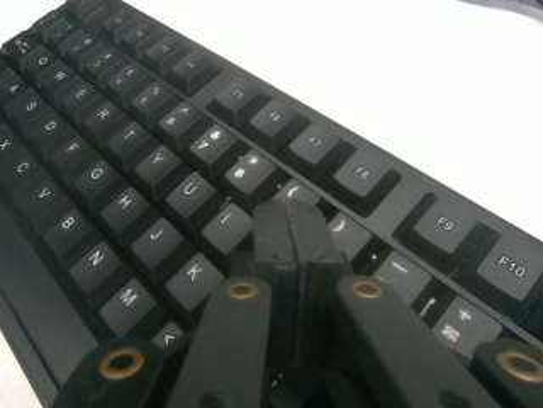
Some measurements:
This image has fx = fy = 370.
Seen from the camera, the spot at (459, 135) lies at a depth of 0.145 meters.
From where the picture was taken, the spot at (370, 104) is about 0.157 meters away.
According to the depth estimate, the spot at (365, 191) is 0.115 meters from the camera.
